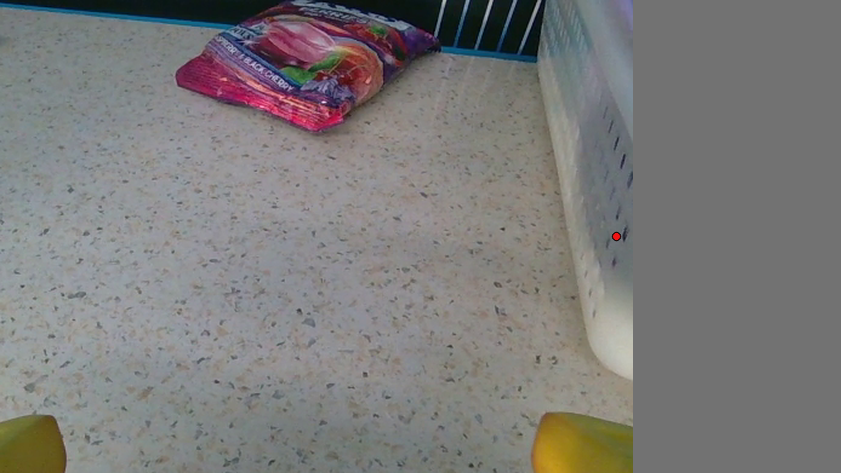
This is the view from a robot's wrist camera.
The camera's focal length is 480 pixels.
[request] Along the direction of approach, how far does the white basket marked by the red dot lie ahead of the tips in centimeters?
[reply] approximately 8.0 cm
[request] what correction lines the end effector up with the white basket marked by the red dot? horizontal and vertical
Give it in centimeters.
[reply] 10.9 cm right, 1.0 cm up
